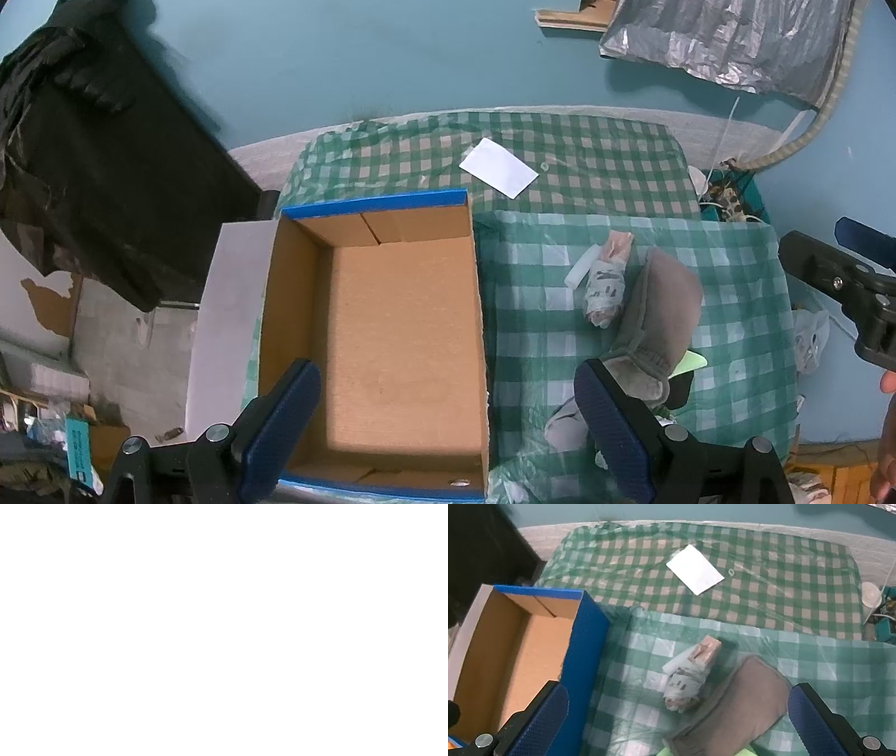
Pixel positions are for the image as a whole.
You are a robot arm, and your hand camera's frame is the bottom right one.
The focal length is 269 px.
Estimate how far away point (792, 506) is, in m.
0.790
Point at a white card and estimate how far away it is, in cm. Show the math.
Location: (694, 570)
Opposite edges: (682, 582), (707, 558)
Span in the image = sqrt((707 - 682)^2 + (582 - 558)^2) = 35 px
True span ≈ 12.0 cm
Distance = focal length * true span / span in the image = 269 * 12.0 / 35 = 92.2 cm
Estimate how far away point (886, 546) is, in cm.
80.2
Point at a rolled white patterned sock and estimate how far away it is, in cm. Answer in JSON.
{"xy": [686, 683], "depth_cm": 35.7}
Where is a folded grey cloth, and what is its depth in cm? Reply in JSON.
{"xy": [731, 719], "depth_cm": 32.8}
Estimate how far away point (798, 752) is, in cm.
32.9
